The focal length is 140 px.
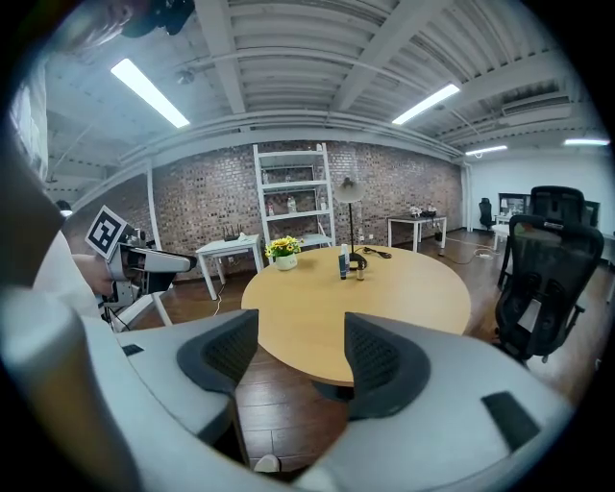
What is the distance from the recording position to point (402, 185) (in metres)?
2.930

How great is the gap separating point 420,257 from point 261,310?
2.869 ft

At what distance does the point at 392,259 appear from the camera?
746 millimetres

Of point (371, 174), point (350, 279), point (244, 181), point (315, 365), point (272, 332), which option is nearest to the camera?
point (315, 365)

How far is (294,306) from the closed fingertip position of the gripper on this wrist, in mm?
420

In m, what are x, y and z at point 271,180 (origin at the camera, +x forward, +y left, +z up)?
(2.407, 0.581, 1.072)

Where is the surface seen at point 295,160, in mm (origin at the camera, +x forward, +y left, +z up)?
(2136, 143, 1278)

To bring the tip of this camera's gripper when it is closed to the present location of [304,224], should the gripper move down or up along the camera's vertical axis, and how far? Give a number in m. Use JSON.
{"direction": "up", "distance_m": 0.362}

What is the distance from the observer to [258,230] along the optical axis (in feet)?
8.260

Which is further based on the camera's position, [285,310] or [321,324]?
[285,310]

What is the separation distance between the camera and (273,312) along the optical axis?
1.503 feet

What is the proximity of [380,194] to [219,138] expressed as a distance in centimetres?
336.7

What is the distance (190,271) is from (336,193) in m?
3.047

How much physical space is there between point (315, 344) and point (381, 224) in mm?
3196

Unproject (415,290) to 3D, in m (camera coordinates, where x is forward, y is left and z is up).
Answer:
(0.445, -0.413, -0.185)

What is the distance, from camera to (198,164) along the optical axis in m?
2.104

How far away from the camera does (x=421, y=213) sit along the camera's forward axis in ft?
7.805

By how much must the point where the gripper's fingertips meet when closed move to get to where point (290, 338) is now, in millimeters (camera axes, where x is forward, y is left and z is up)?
(235, 30, -208)

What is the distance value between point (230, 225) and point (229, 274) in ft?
3.047

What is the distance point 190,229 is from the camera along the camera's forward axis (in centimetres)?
227.5

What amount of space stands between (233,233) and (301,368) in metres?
2.564

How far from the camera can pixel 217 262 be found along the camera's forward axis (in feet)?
7.270

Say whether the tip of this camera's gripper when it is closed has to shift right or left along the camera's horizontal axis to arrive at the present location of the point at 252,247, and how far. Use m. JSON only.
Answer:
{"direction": "left", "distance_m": 0.666}

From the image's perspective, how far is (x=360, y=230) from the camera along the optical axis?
9.521 ft

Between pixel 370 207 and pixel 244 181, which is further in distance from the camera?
pixel 370 207

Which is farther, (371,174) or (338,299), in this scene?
(371,174)

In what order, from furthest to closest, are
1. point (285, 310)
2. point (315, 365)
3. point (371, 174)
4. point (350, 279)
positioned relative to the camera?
point (371, 174) → point (350, 279) → point (285, 310) → point (315, 365)
